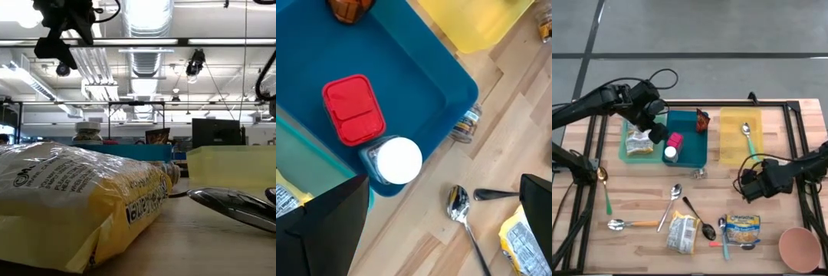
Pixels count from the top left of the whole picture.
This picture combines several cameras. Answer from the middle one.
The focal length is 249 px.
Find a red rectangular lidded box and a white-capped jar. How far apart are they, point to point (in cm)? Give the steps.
Red rectangular lidded box: pixel (353, 109), depth: about 24.6 cm
White-capped jar: pixel (398, 160), depth: about 23.6 cm
Gap in the image plane: about 6.7 cm
Depth gap = 24.6 - 23.6 = 1.0 cm
Total distance = sqrt(gap in the image plane^2 + depth gap^2) = sqrt(6.7^2 + 1.0^2) = 6.8 cm
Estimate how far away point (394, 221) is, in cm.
34.5
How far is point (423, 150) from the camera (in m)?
0.314
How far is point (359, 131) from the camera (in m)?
0.246
